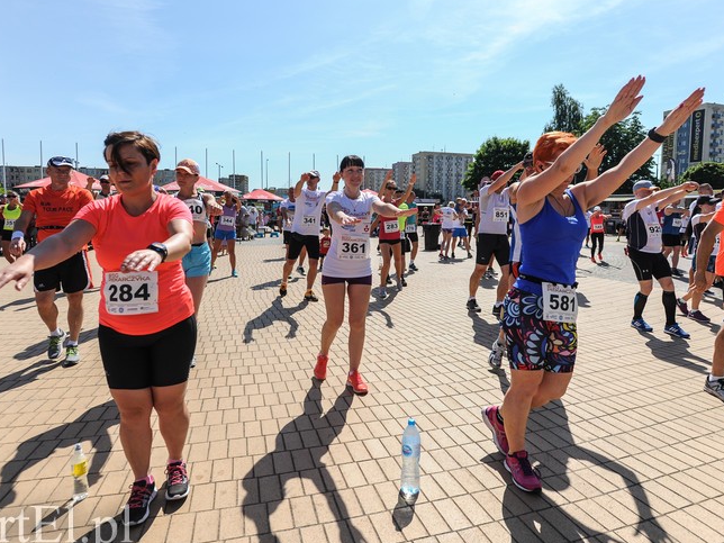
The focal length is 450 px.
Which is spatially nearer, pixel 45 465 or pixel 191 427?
pixel 45 465

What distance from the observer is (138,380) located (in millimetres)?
2425

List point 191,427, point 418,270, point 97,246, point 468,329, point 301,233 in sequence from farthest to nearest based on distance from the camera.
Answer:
point 418,270, point 301,233, point 468,329, point 191,427, point 97,246

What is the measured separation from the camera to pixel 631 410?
3957 millimetres

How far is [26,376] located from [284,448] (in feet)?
10.8

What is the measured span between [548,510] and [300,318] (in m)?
5.13

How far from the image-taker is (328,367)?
5011 mm

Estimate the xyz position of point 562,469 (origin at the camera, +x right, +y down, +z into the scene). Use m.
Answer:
(1.36, 1.34, 3.04)

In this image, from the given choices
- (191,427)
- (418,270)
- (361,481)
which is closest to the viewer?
(361,481)

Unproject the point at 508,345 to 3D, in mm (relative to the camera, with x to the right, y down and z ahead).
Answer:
(899, 456, 2747)

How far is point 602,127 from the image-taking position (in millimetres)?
2150

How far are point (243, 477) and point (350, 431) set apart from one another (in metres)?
0.93

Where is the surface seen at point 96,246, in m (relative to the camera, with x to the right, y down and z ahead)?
(-1.40, -0.13, 2.36)

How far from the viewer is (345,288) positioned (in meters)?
4.39

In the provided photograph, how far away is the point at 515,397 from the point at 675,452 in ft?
5.01

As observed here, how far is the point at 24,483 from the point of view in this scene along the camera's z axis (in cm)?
282

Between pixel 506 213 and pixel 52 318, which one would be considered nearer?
pixel 52 318

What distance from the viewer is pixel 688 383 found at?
4586 millimetres

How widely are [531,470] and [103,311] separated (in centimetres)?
269

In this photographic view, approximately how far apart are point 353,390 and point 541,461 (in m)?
1.79

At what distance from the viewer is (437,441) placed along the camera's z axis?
11.2ft

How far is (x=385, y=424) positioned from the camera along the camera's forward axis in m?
3.65
